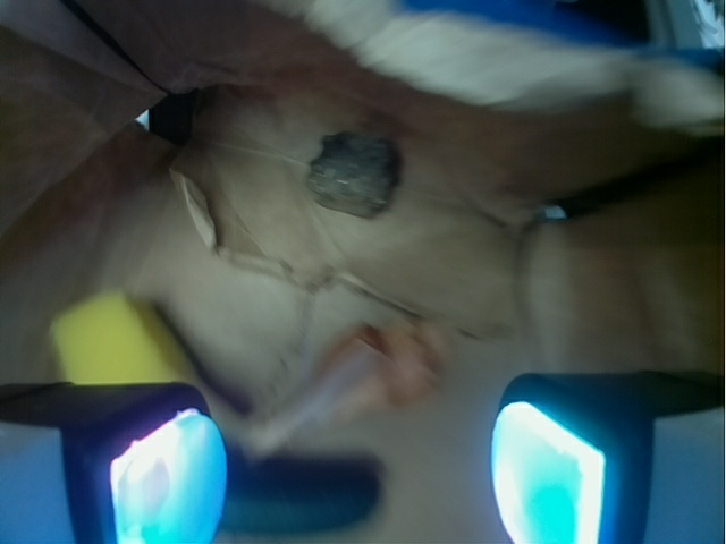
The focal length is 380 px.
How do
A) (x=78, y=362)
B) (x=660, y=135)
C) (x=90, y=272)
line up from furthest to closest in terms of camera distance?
(x=90, y=272) → (x=78, y=362) → (x=660, y=135)

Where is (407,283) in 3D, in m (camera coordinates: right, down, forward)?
(0.025, 0.003, 0.151)

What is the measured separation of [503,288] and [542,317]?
1.9 cm

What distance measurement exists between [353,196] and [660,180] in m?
0.095

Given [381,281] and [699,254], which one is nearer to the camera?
[699,254]

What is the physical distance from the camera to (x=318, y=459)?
0.136m

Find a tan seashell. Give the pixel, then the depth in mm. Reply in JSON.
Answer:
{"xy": [380, 368], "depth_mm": 122}

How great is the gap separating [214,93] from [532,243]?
142 millimetres

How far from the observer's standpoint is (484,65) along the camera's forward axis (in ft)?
0.204

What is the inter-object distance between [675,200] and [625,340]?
0.049 m

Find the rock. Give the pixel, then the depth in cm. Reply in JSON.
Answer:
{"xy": [354, 172], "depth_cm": 14.0}

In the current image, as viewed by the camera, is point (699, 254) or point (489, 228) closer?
point (699, 254)

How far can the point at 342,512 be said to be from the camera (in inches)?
4.56

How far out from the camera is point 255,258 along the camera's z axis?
0.144m

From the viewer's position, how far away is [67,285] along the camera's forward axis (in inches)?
5.29

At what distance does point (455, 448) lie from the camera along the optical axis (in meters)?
0.142

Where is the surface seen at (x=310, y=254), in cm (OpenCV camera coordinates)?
(-1.4, -0.9, 15.1)

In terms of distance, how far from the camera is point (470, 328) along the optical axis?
14.9 centimetres

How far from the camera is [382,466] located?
0.139 meters
